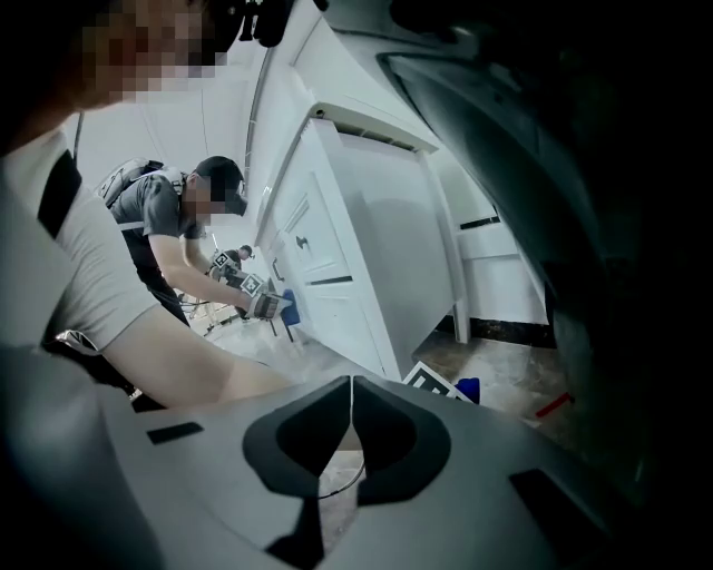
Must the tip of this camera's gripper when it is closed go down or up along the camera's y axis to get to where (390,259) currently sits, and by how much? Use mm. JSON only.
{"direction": "up", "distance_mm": 118}

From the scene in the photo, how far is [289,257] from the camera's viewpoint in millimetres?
601

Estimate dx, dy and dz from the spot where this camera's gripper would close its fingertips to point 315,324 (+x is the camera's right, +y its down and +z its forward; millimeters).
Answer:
(-151, 88, 562)

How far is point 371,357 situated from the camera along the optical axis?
0.415 meters

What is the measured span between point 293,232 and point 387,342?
0.402 m

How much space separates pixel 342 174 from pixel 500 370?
66.7 centimetres

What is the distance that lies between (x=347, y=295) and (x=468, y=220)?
589mm

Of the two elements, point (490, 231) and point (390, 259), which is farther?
point (490, 231)

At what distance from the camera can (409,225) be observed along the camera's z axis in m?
0.404

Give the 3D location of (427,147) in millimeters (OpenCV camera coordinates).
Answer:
(245, -482, 442)

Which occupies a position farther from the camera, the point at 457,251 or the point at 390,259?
the point at 457,251

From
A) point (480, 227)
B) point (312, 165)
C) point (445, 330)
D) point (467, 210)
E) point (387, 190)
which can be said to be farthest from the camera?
point (445, 330)

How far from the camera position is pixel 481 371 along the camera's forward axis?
0.429m

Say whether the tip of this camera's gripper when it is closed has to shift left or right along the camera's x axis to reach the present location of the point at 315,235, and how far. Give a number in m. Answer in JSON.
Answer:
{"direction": "left", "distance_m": 0.084}

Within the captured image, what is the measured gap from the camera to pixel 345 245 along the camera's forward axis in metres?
0.303

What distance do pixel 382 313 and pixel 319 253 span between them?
0.694 feet

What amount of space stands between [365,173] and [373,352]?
413 mm

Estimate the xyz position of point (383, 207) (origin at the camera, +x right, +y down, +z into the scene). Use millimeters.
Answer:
(65, -184, 350)

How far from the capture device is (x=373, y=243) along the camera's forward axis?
0.980 feet

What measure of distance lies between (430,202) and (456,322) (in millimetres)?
450

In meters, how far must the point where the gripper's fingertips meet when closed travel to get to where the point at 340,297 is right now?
0.308

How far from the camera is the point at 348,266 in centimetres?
33.1

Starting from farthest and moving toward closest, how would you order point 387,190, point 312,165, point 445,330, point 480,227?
point 445,330, point 480,227, point 387,190, point 312,165

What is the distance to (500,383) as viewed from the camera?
1.169 ft

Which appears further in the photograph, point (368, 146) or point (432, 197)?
point (432, 197)

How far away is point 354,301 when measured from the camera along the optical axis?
36.5 cm

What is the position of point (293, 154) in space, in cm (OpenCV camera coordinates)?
(-14.1, -31.4, 31.4)
